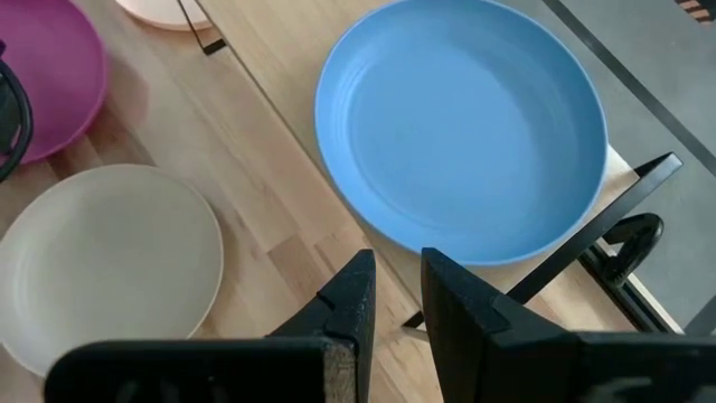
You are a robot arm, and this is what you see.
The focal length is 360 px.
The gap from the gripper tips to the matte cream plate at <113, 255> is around 366mm.
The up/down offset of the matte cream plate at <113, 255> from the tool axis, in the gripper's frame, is 122mm down.
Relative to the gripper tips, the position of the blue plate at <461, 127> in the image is higher.
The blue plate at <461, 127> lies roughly 168mm from the fingertips.
